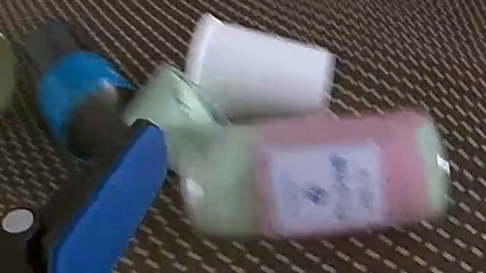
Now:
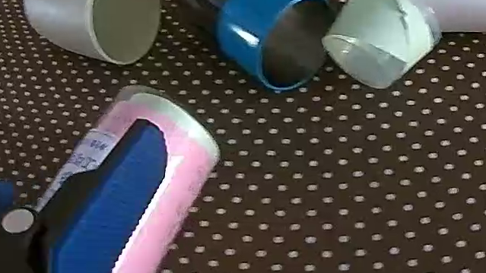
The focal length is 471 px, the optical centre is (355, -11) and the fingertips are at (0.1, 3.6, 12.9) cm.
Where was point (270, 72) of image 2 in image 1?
[79, 147]
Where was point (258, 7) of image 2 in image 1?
[70, 88]
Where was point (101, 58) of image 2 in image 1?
out of view
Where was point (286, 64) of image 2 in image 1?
[93, 139]
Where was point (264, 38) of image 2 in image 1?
[69, 116]
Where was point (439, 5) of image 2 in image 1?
[236, 98]
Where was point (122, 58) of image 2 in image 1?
out of view
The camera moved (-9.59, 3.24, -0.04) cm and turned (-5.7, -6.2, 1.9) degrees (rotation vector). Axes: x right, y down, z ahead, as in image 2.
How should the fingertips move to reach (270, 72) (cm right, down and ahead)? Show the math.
Same point in image 1: (79, 147)
Lens distortion: too large to triangulate
Depth ≈ 28.7 cm
Right of the camera ≈ -5.3 cm
Down from the camera ≈ 5.2 cm
From the fingertips = (right, down, depth) - fingertips = (-5.3, 5.2, 28.7) - (0.1, 3.6, 12.9) = (-5.4, 1.6, 15.8) cm
Would closing now pinch that exact spot? no
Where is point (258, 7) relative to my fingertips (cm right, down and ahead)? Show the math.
Same point in image 1: (70, 88)
Lens distortion: too large to triangulate
Depth ≈ 28.4 cm
Right of the camera ≈ -6.0 cm
Down from the camera ≈ 1.1 cm
From the fingertips = (right, down, depth) - fingertips = (-6.0, 1.1, 28.4) - (0.1, 3.6, 12.9) = (-6.1, -2.5, 15.5) cm
Would closing now pinch that exact spot? no
